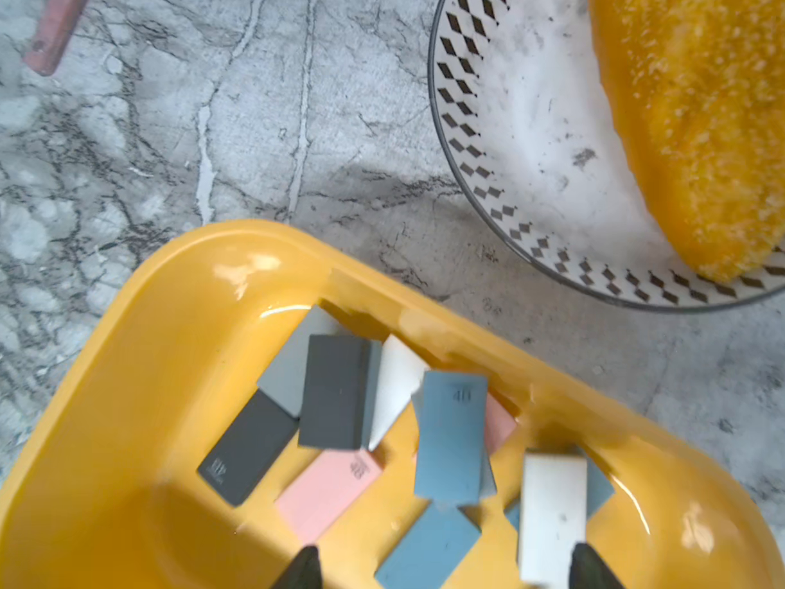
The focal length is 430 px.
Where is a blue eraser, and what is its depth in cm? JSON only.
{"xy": [413, 573], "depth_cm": 18.6}
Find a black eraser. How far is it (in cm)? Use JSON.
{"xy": [254, 440], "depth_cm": 19.8}
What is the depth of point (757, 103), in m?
0.150
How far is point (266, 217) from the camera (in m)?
0.230
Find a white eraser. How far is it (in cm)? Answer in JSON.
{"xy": [554, 474], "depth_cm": 17.2}
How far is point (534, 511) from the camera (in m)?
0.171
